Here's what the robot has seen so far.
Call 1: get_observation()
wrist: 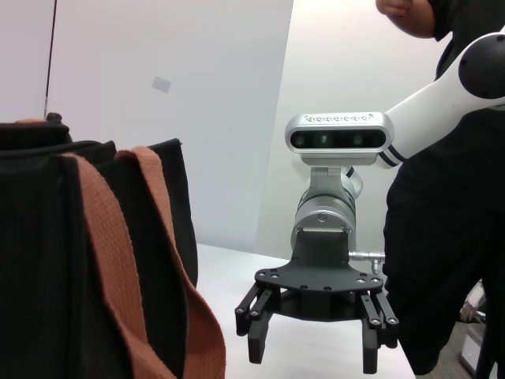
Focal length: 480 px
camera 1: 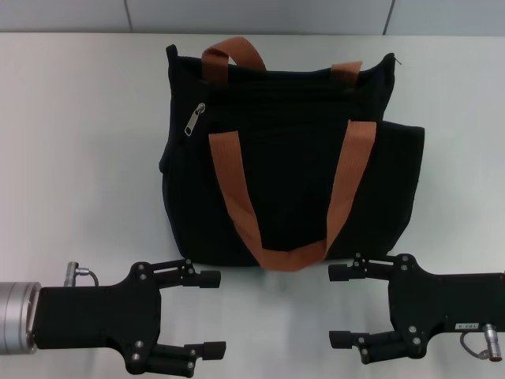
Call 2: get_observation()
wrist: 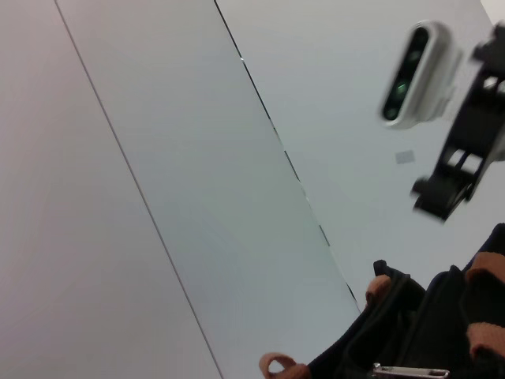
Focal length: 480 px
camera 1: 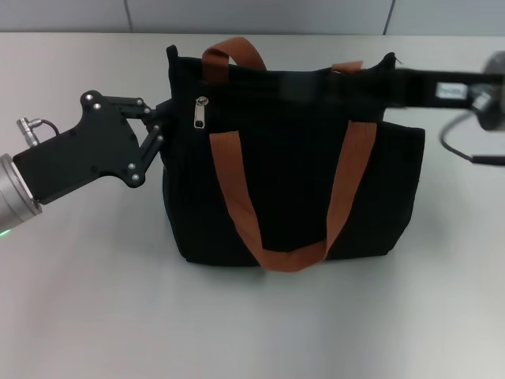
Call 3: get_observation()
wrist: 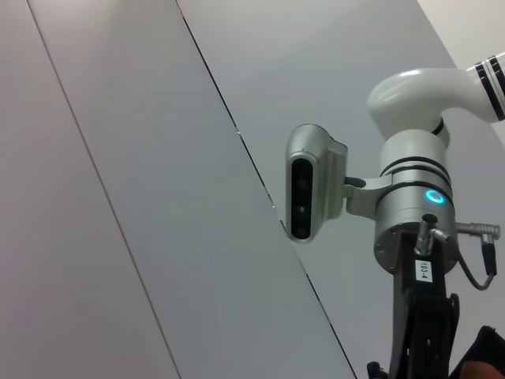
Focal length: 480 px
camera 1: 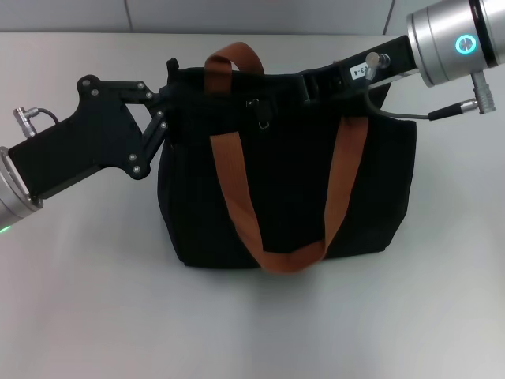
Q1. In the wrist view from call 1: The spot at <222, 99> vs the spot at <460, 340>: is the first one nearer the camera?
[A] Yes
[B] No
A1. A

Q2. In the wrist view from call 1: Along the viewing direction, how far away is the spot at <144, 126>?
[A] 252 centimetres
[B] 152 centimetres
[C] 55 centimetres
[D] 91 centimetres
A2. D

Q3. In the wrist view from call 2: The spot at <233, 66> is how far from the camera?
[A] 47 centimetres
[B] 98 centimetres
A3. B

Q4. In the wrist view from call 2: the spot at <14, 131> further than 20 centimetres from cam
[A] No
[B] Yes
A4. B

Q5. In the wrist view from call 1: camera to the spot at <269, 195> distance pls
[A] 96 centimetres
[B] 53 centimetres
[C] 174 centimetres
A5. C

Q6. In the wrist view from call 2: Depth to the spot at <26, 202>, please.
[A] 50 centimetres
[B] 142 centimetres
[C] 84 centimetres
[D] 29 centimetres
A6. A

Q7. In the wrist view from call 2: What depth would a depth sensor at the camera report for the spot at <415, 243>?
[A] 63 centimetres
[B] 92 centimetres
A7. B

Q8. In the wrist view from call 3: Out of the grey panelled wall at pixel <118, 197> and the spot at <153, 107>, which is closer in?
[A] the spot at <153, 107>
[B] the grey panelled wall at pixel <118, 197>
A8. B

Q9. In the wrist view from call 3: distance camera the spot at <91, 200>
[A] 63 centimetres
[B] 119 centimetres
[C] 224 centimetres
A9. A

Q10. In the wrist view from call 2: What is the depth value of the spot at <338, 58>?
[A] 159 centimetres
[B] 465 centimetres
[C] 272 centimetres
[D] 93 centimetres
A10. D

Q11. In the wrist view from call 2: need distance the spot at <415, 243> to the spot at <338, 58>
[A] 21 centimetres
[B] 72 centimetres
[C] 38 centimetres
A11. C

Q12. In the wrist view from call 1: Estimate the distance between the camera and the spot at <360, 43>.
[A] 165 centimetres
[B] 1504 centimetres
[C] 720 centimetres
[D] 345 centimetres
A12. A

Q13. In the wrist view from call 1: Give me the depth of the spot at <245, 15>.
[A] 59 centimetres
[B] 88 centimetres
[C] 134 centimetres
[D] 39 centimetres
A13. B

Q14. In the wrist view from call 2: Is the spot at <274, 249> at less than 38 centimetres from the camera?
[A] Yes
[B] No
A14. B

